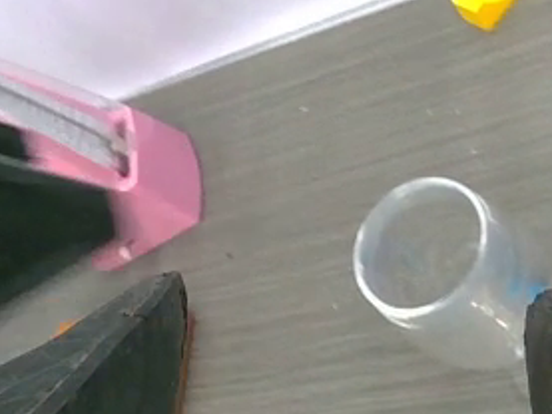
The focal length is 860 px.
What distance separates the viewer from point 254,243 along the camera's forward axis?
2.065 feet

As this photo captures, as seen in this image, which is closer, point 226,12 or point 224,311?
point 224,311

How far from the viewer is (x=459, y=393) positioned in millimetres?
488

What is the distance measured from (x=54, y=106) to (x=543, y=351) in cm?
53.9

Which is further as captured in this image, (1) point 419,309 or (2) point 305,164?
(2) point 305,164

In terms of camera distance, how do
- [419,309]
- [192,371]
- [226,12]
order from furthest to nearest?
1. [226,12]
2. [192,371]
3. [419,309]

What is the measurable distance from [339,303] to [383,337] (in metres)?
0.044

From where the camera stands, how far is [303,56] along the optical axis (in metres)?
0.682

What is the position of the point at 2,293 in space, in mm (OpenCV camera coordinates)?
(-57, 18, 190)

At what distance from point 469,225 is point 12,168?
0.671 ft

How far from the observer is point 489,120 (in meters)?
0.556

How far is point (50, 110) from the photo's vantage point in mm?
620

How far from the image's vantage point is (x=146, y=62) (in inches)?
30.31

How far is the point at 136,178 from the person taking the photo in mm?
635

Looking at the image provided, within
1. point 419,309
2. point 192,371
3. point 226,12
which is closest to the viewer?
point 419,309

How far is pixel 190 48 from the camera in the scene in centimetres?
75.1

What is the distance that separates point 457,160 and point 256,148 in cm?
17.6

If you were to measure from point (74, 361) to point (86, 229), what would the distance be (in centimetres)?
9.2

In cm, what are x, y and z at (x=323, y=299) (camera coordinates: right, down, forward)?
(3.3, 6.2, 57.2)

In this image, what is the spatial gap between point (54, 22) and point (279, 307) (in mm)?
322

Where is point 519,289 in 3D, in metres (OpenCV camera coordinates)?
(0.099, 0.033, 0.339)

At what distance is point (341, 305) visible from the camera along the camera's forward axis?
562 mm
